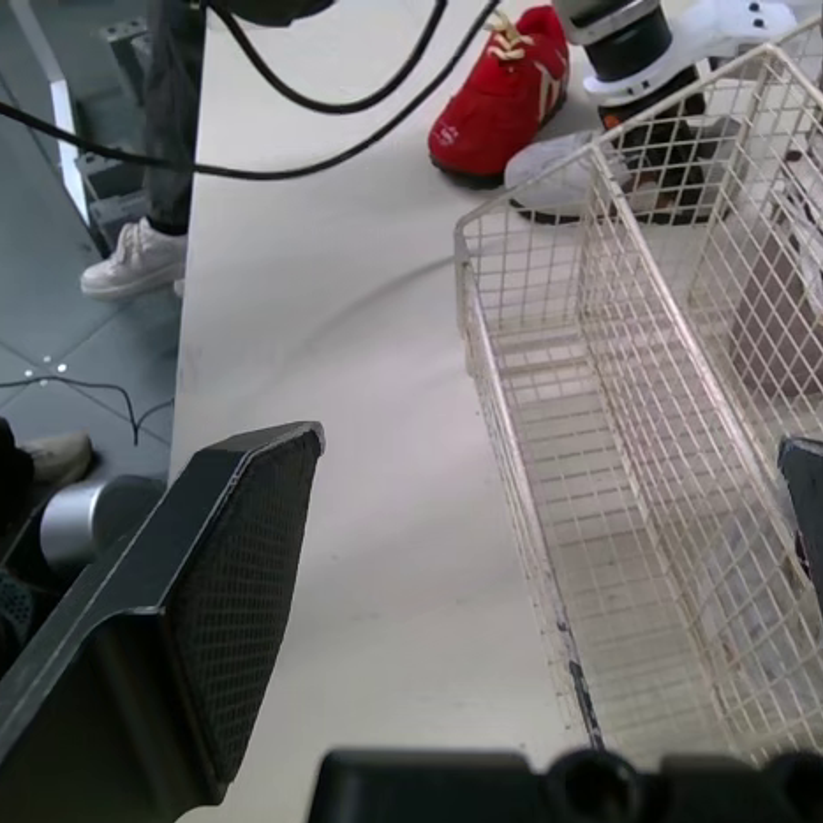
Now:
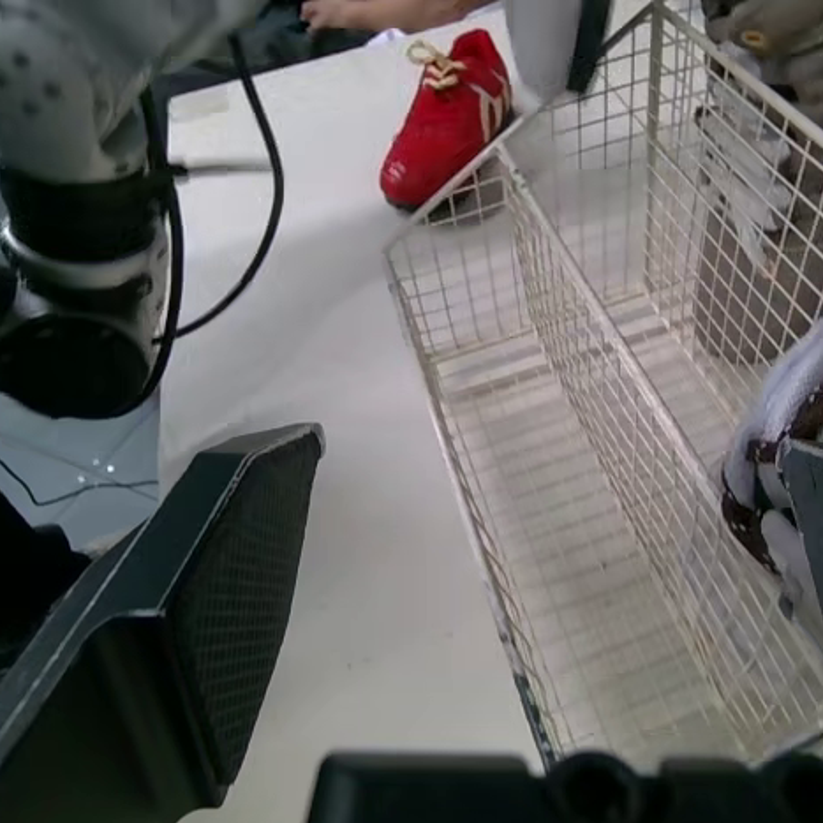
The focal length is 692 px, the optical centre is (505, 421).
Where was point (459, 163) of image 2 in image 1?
[515, 140]
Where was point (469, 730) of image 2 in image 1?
[484, 696]
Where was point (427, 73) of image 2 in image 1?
[494, 40]
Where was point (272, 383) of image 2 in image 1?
[307, 329]
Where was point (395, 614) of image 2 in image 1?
[419, 577]
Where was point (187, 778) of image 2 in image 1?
on the gripper
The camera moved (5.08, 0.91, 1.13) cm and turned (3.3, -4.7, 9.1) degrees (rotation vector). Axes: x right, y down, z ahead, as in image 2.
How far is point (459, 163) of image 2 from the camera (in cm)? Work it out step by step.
Match in image 1: (515, 140)
Lens distortion: small
Without the rotation = (515, 140) rotated by (-3.3, 4.7, -9.1) degrees = (530, 182)
Shift in x = 530 - 459 = 71 px
Pixels from centre = 530 - 505 = 25 px
Depth = (focal length * move right - pixels from centre * move ahead) / shift = (692 * 5.08 - 25 * 1.13) / 71 = (3515.36 - 28.25) / 71 = 3487.11 / 71 = 49.1 cm
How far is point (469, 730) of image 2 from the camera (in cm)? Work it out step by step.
Match in image 1: (484, 696)
Lens distortion: small
Without the rotation = (484, 696) rotated by (-3.3, 4.7, -9.1) degrees = (589, 740)
Shift in x = 589 - 469 = 120 px
Pixels from centre = 589 - 505 = 84 px
Depth = (focal length * move right - pixels from centre * move ahead) / shift = (692 * 5.08 - 84 * 1.13) / 120 = (3515.36 - 94.92) / 120 = 3420.44 / 120 = 28.5 cm
